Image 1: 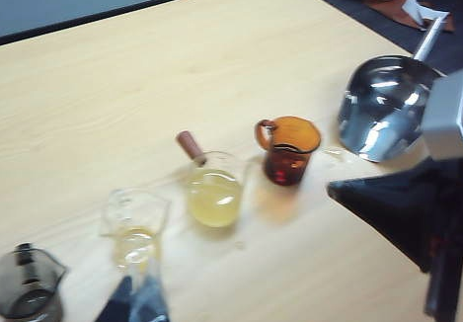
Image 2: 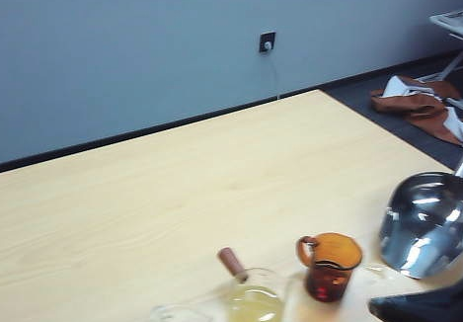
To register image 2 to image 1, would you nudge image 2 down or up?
up
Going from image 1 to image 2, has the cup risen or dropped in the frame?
dropped
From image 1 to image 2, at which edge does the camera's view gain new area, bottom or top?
top
